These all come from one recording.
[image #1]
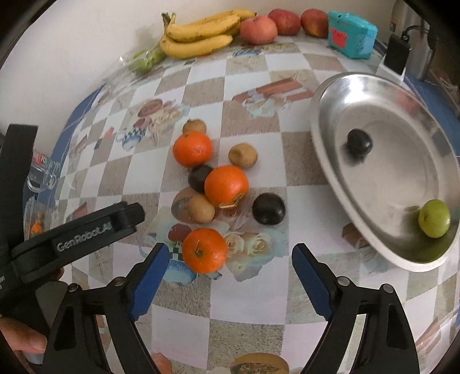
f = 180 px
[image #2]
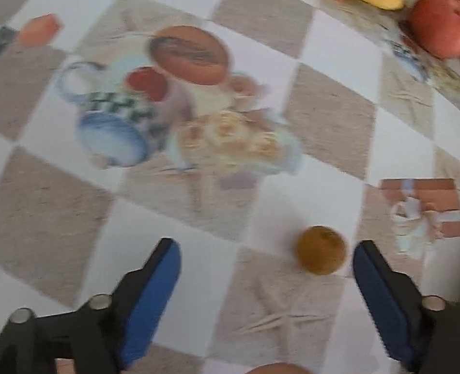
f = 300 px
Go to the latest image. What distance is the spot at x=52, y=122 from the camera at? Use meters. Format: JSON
{"result_m": 0.138}
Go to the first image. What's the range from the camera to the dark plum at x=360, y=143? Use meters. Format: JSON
{"result_m": 0.127}
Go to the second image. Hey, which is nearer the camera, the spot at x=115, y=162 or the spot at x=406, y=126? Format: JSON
{"result": "spot at x=115, y=162"}
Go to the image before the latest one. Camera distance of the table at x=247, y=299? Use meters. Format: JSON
{"result_m": 0.132}
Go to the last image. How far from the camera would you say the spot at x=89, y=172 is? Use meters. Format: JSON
{"result_m": 0.138}
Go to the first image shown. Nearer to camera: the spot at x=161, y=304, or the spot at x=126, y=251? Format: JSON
{"result": "spot at x=161, y=304"}
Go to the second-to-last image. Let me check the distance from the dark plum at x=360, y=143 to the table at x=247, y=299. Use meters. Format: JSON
{"result_m": 0.175}
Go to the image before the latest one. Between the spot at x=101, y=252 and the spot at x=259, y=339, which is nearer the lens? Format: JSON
{"result": "spot at x=259, y=339"}
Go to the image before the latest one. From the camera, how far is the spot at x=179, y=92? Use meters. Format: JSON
{"result_m": 0.239}
